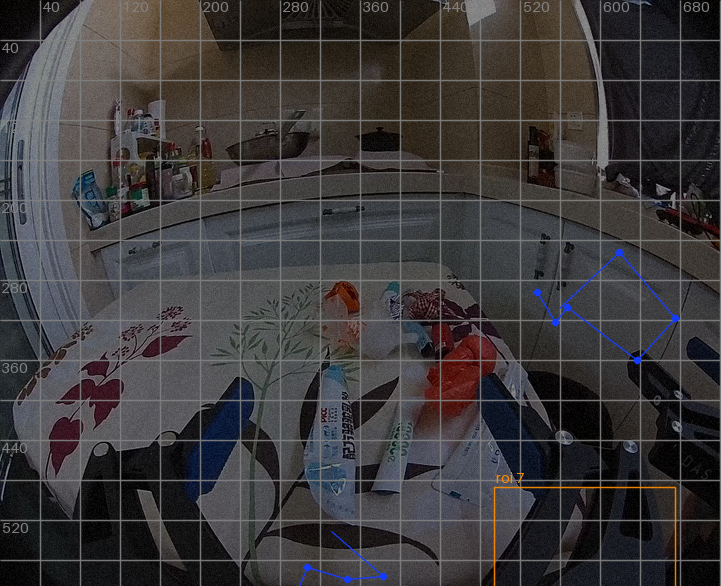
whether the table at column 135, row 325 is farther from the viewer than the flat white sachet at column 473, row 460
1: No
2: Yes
2

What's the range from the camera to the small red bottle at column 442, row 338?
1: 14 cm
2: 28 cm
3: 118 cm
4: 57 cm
2

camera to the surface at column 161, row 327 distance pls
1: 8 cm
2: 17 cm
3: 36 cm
3

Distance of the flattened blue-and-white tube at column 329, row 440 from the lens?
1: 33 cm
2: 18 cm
2

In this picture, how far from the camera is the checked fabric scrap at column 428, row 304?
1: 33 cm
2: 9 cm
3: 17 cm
1

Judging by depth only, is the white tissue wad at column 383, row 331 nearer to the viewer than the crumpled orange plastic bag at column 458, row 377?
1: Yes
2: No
2

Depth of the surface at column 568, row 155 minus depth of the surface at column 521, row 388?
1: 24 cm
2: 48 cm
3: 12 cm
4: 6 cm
2

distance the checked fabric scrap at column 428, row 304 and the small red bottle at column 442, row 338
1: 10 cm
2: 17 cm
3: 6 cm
3

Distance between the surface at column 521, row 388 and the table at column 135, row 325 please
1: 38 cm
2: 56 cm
2

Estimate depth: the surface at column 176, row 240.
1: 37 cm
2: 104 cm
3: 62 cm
3

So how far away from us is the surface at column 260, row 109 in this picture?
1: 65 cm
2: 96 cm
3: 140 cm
2

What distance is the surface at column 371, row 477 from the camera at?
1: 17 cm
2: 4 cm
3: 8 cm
1

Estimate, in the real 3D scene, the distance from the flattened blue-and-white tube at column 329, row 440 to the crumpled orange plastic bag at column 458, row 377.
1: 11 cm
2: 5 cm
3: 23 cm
1

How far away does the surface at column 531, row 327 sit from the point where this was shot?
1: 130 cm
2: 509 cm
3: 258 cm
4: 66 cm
4

